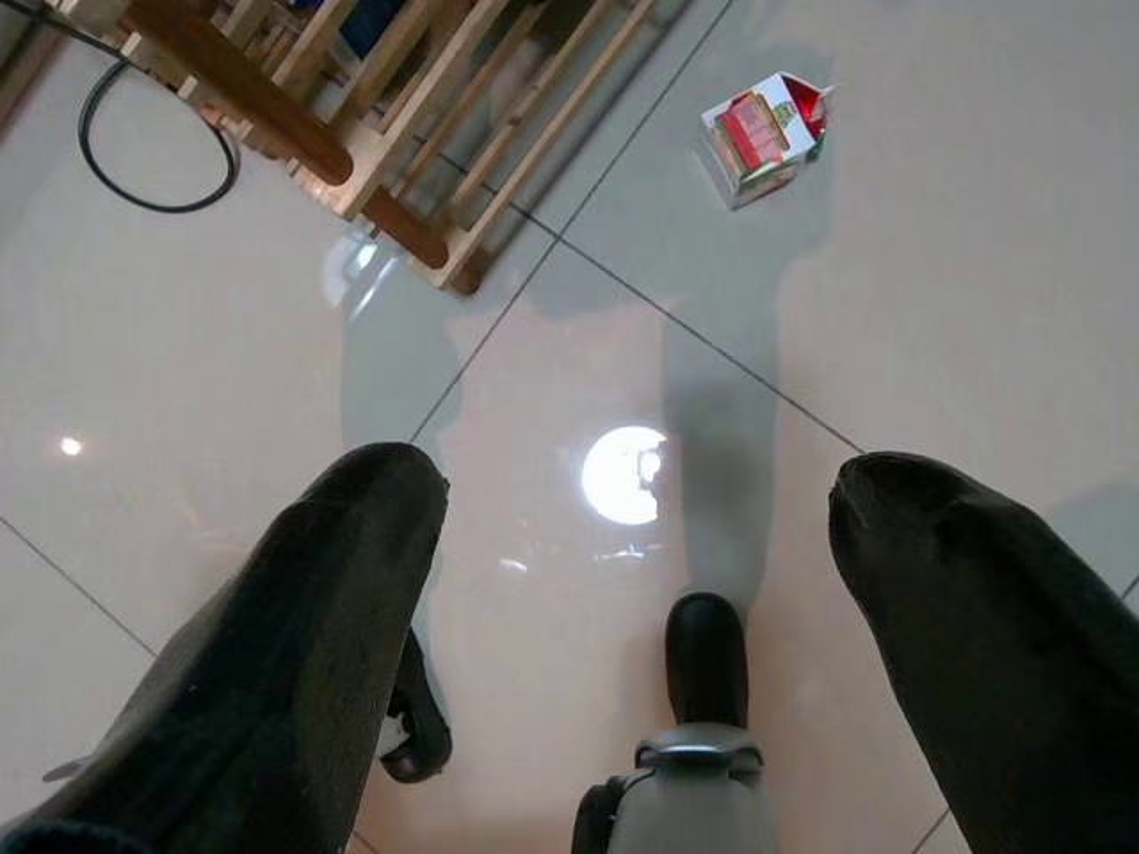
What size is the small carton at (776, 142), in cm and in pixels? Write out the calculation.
Actual size ~ 8.1 cm
Endpoints: (749, 89), (793, 174)
Size in the image = sqrt((793 - 749)**2 + (174 - 89)**2) = 96 px
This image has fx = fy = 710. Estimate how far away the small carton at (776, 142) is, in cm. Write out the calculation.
Distance = focal length * actual size / size in the image = 710 * 8.1 / 96 = 59.9 cm
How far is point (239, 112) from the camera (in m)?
0.336
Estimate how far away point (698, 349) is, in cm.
66.4
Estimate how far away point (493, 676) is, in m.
0.677
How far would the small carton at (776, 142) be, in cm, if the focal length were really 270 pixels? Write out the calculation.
Distance = focal length * actual size / size in the image = 270 * 8.1 / 96 = 22.8 cm
